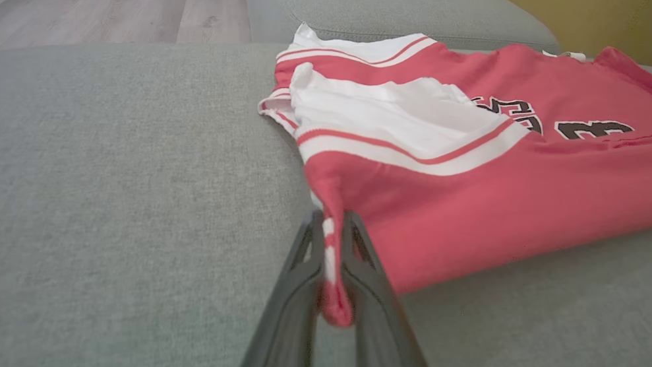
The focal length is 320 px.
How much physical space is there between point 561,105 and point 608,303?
0.18 meters

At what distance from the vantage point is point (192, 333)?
0.381 ft

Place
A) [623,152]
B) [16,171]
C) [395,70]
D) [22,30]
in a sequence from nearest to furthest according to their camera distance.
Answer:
[16,171] < [623,152] < [395,70] < [22,30]

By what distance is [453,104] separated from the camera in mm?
208

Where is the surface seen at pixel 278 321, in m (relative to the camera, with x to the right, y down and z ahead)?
(-0.010, 0.028, 0.064)

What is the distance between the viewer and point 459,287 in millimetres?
139

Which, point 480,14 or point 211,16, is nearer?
point 480,14

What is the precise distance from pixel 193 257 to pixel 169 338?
0.03m

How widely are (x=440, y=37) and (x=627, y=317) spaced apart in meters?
0.49

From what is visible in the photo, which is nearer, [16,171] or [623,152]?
[16,171]

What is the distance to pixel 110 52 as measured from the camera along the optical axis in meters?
0.28

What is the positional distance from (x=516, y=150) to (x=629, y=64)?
0.29 metres

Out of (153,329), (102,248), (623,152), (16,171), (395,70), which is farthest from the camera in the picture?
(395,70)

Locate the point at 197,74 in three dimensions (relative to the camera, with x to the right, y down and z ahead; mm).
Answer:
(-100, -85, 255)

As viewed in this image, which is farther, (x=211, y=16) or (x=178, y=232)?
(x=211, y=16)

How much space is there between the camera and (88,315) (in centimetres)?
11.7

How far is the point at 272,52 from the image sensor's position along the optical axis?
30.4cm

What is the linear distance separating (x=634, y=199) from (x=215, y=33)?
1.38 metres

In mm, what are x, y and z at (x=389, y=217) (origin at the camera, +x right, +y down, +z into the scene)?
(26, 14, 132)

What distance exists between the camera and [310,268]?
0.255 ft

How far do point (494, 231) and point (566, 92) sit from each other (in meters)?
0.23

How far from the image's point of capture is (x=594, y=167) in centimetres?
18.4

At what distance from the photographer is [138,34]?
1174 mm
